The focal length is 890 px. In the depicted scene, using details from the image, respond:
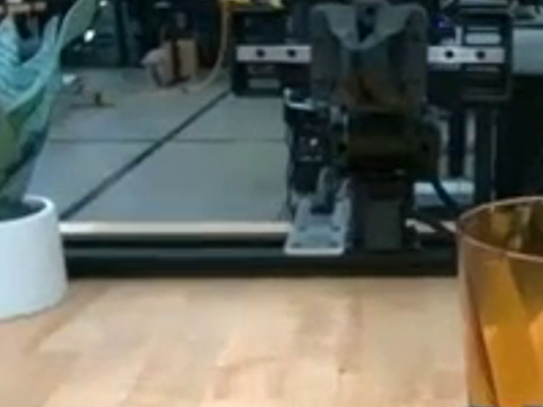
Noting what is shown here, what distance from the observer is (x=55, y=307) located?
2.327 ft

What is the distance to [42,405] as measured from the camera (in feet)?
1.788

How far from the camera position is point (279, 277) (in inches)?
29.59

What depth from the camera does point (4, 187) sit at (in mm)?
698

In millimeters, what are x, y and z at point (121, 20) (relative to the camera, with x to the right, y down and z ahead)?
(-824, -1032, 5463)

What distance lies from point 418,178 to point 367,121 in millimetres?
69

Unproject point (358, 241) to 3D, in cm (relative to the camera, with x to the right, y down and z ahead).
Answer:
(7.7, 3.3, 76.3)

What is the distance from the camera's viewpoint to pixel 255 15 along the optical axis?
605 millimetres

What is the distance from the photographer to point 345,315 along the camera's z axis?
660 millimetres

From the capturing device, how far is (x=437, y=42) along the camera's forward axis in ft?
1.915

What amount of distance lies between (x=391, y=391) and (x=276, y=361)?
9.0cm

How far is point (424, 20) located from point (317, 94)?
8.1 centimetres

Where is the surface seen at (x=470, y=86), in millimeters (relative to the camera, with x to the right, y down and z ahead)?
(132, -77, 580)

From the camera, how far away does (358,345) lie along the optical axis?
60.6cm

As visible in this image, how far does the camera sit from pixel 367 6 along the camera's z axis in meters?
0.569
